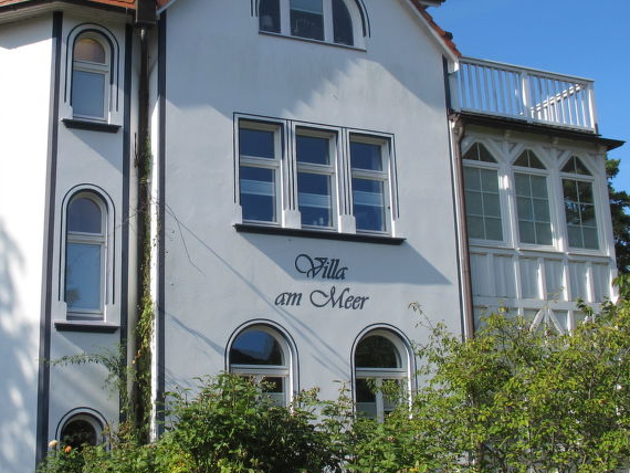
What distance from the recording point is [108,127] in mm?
13819

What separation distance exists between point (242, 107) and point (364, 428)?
6568mm

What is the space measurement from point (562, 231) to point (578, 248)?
0.57 meters

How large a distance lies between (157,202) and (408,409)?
17.0 feet

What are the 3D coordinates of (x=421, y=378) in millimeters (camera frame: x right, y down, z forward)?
(1659, 2231, 15037)

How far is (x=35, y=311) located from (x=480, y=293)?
759 centimetres

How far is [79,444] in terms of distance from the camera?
1267 cm

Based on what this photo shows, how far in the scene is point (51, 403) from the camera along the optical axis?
12444 millimetres

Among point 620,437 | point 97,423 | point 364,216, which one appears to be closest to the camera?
point 620,437

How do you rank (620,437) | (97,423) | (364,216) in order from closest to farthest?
(620,437) < (97,423) < (364,216)

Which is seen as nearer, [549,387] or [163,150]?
[549,387]

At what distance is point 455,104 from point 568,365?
8.12 metres

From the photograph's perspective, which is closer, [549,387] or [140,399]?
[549,387]

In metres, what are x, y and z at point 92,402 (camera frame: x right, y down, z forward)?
(-3.08, 2.31, 12.76)

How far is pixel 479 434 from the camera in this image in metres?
9.41

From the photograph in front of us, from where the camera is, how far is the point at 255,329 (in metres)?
14.0

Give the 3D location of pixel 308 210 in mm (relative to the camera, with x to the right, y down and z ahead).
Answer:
(-104, -418, 15008)

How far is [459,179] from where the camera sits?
16.3m

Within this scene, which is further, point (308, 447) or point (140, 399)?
point (140, 399)

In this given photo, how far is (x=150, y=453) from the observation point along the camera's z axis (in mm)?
9712

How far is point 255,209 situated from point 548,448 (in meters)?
6.47

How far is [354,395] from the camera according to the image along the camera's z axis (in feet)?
47.0

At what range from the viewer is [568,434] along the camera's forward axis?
30.7ft
